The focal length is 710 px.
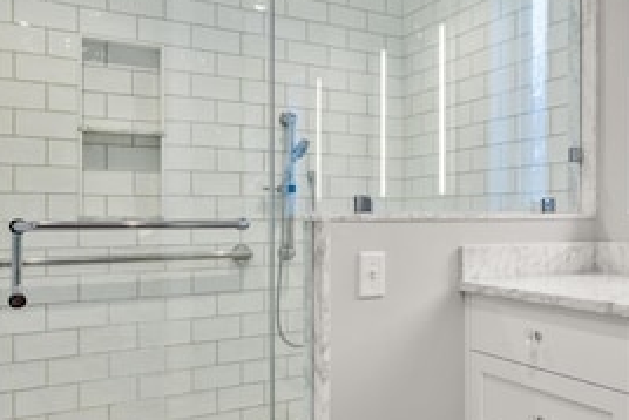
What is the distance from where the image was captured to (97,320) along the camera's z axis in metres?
1.98

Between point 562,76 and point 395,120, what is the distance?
64 cm

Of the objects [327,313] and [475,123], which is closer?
[327,313]

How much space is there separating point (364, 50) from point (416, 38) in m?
0.19

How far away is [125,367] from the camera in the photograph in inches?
78.6

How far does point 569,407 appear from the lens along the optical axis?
1.63m

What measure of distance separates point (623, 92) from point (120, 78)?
5.06 feet

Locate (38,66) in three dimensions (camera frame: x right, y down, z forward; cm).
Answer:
(-64, -34, 194)

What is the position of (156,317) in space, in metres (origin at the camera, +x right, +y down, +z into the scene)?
(-0.41, 0.30, 2.03)

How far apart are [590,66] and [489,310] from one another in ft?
3.36

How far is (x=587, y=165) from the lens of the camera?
2371mm

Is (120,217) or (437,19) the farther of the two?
(437,19)

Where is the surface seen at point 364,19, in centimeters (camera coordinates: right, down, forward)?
(17, -58, 227)

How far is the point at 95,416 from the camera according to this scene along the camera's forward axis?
1.99 metres

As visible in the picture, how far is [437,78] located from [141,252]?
1052mm

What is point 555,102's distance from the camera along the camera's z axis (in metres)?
2.37

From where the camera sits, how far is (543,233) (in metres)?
2.24

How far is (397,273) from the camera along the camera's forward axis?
2.01m

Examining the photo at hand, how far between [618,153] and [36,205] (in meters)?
1.73

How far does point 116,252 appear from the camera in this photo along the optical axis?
6.51ft
